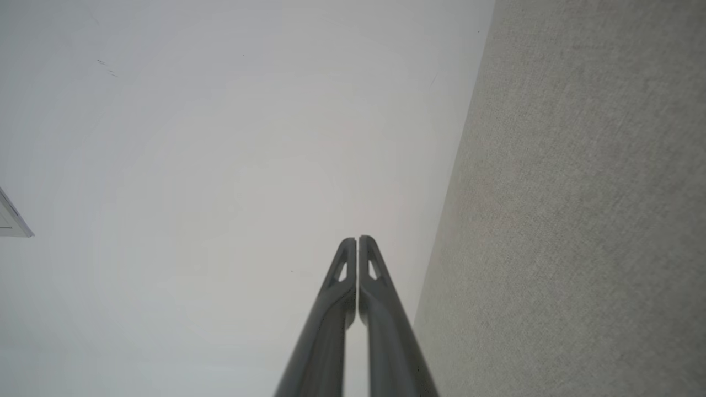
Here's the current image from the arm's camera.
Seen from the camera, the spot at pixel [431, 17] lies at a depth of 46.5 cm.
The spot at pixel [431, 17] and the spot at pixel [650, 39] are 41.4 cm apart.
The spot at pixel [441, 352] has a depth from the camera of 42.3 cm.
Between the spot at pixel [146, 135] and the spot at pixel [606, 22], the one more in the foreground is the spot at pixel [606, 22].
